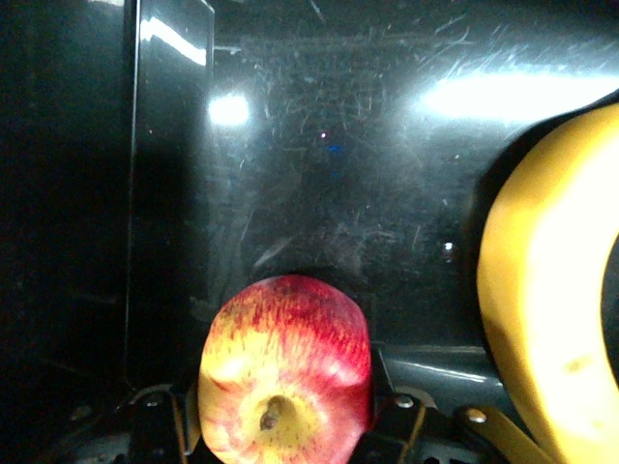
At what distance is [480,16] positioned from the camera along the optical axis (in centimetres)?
14.3

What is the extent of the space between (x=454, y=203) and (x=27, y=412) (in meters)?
0.188

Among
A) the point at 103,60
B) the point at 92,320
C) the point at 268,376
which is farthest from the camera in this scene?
the point at 92,320

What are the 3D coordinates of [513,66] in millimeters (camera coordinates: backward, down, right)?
(-146, -67, 79)

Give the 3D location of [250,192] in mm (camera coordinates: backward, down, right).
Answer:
(-169, -20, -28)

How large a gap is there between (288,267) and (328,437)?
0.077m

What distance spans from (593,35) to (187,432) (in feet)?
0.676

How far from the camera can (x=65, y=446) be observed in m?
0.096

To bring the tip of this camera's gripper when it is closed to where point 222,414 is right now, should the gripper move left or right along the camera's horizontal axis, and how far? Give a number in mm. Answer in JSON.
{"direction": "left", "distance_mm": 19}

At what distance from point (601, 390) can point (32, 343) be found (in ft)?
0.682

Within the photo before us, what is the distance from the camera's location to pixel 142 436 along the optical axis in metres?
0.091

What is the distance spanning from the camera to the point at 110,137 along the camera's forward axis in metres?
0.156

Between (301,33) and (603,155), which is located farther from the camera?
(301,33)

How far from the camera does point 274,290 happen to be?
0.146m

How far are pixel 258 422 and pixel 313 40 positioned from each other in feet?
0.476

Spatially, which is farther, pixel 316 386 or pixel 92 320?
pixel 92 320

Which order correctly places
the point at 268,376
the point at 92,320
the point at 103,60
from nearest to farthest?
the point at 268,376 < the point at 103,60 < the point at 92,320

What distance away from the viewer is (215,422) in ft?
0.401

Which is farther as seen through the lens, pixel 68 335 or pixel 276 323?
pixel 68 335

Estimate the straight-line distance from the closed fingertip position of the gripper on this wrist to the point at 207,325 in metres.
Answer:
0.053

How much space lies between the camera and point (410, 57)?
0.149m

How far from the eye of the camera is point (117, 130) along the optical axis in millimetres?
158

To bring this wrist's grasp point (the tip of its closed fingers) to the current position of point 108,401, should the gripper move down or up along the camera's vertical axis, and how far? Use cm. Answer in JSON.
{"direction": "down", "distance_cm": 2.4}

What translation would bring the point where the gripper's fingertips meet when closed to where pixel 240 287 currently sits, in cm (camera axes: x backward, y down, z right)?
(-1.8, -3.7, -2.5)

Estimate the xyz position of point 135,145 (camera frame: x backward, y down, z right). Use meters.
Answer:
(-0.169, -0.041, -0.080)

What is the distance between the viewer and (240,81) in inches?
6.20

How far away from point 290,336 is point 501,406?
12.5cm
